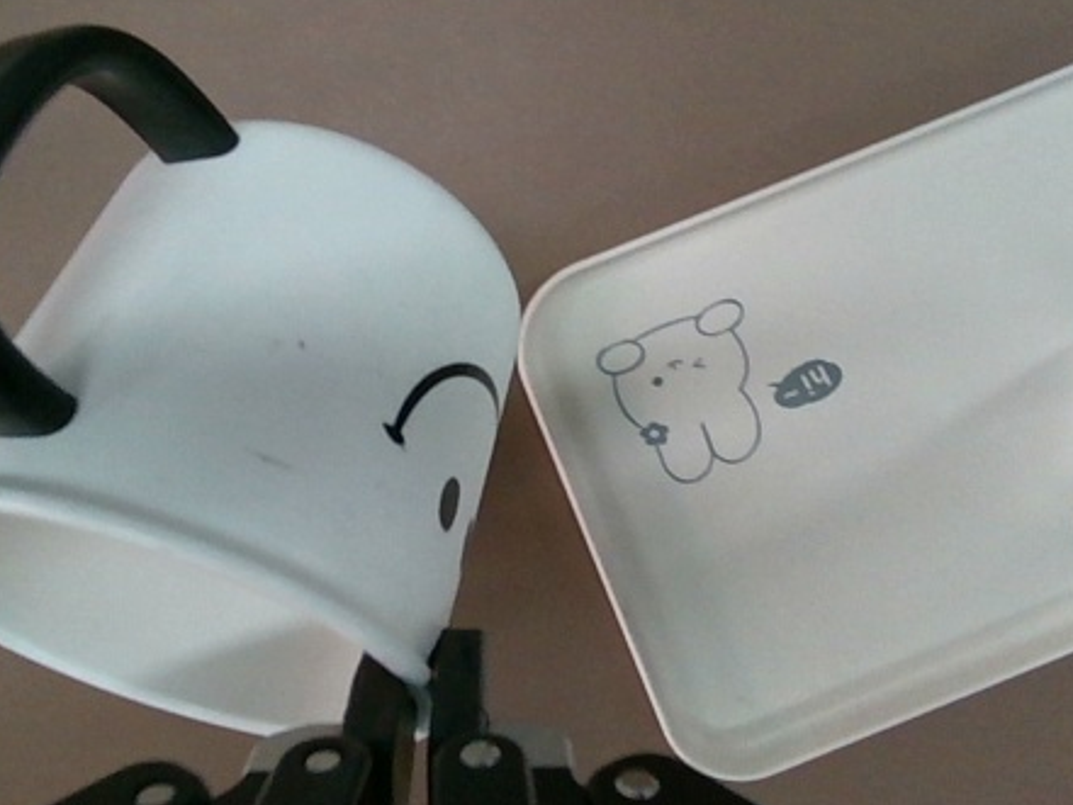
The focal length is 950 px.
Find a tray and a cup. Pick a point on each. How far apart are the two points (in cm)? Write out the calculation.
Tray: at (811, 397), depth ≈ 36.9 cm
Cup: at (200, 494), depth ≈ 12.0 cm
Offset across the image ≈ 16.4 cm
Depth offset = 36.9 - 12.0 = 24.9 cm
Straight-line distance = √(offset across the image² + depth offset²) = √(16.4² + 24.9²) = 29.8 cm
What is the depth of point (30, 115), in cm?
12.3
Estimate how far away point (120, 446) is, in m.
0.121
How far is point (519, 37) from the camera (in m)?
0.351
